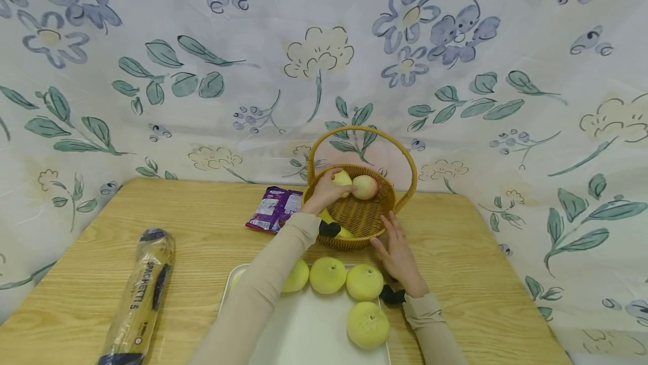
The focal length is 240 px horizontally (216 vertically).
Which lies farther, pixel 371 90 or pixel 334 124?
pixel 334 124

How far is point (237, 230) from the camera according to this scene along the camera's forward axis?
1.901 feet

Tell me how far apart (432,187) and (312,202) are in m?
0.439

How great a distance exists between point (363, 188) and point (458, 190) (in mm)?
304

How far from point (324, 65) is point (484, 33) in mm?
291

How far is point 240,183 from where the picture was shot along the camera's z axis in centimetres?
70.0

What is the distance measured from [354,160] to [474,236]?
388 mm

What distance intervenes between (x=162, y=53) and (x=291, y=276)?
1.625 feet

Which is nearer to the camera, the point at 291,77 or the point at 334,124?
the point at 291,77

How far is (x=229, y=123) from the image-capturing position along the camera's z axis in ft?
1.758

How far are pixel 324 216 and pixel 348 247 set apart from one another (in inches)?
3.75

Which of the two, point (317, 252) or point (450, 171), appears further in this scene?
point (450, 171)

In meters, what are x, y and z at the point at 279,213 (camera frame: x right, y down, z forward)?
(-0.128, 0.084, 0.598)

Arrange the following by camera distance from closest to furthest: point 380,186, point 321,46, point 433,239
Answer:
point 321,46 < point 433,239 < point 380,186

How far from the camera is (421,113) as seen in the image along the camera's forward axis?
0.557 m

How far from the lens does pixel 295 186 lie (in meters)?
0.686

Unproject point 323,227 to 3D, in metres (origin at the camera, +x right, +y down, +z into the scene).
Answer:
(-0.013, 0.094, 0.454)

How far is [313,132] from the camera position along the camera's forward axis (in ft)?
1.901

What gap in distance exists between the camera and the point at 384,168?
69.0 centimetres

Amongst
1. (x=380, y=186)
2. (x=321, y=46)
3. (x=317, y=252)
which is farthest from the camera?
(x=380, y=186)

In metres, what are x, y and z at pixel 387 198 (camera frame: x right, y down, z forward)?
(0.152, 0.047, 0.647)

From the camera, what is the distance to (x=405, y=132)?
0.597 metres

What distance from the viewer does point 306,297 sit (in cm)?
48.6
